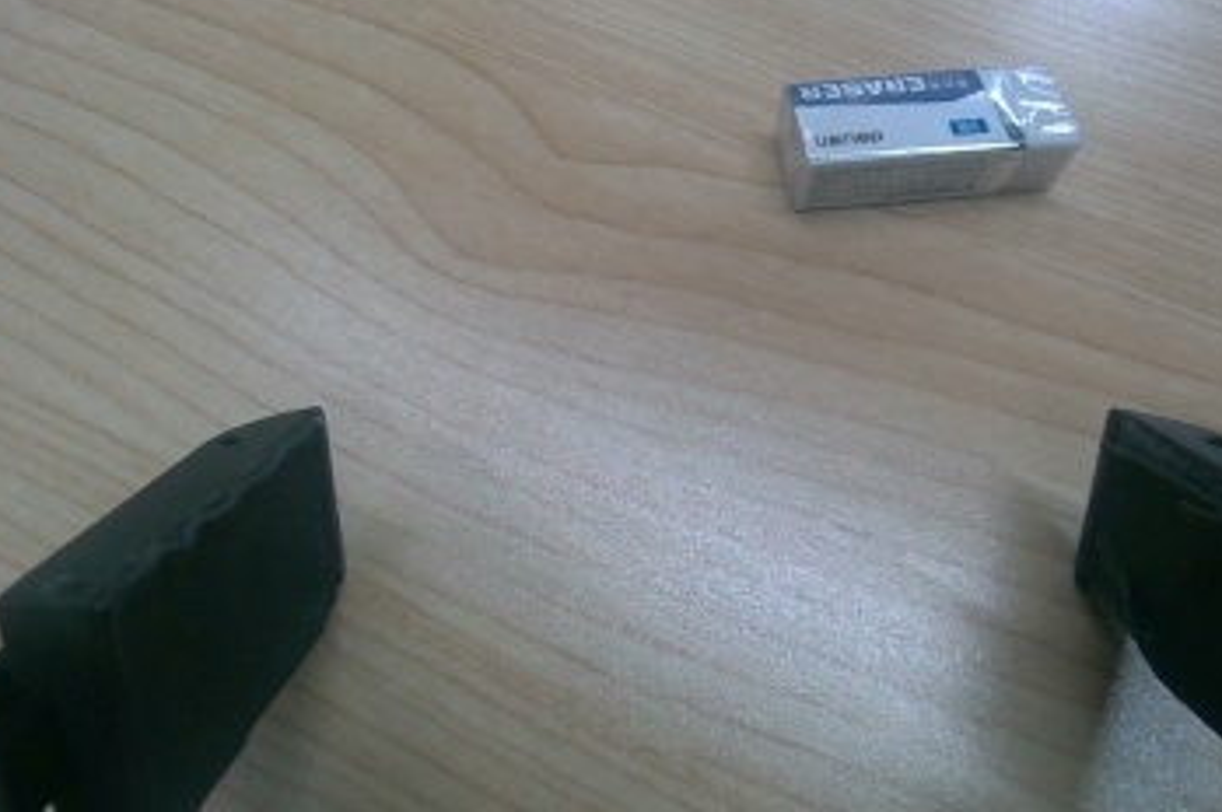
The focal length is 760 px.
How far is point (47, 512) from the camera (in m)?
0.100
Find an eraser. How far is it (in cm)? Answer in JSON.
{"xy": [929, 134], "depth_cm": 11.4}
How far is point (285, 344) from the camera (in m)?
0.111
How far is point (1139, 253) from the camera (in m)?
0.118
